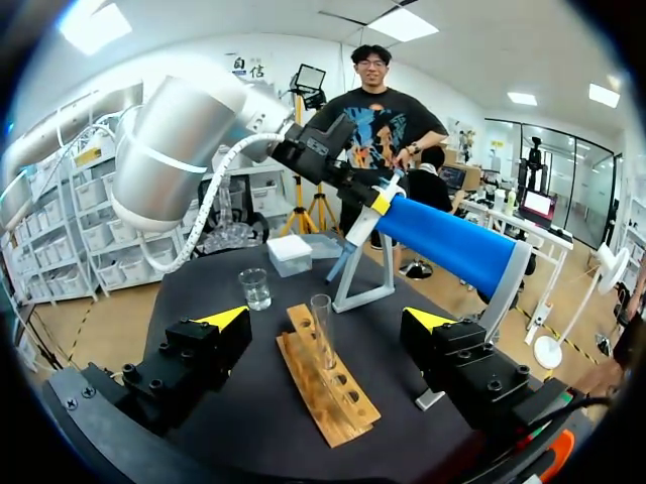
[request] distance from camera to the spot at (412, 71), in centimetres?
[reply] approx. 255.1 centimetres
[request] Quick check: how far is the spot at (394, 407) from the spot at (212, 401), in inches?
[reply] approx. 11.7 inches
